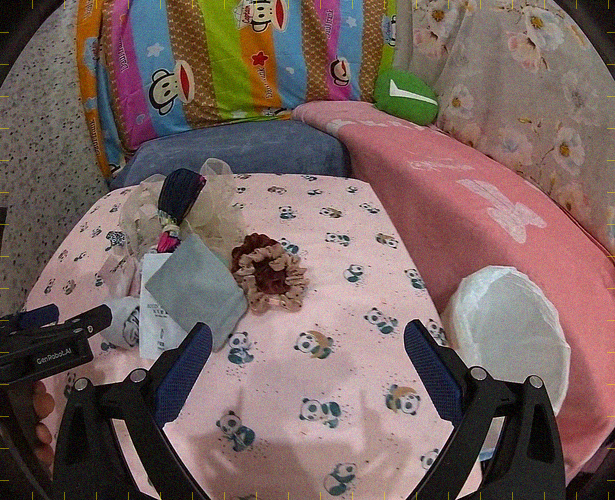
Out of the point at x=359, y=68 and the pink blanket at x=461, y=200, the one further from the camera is the point at x=359, y=68.
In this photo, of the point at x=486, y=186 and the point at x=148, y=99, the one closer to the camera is the point at x=486, y=186.
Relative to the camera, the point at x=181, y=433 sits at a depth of 140 millimetres.
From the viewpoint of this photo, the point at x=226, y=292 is 222 millimetres away.
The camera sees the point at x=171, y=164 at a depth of 539 millimetres.
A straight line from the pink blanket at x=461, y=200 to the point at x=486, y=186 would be 187 millimetres long.
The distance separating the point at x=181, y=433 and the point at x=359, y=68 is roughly 1351 millimetres.
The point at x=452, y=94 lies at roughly 786 millimetres from the camera.
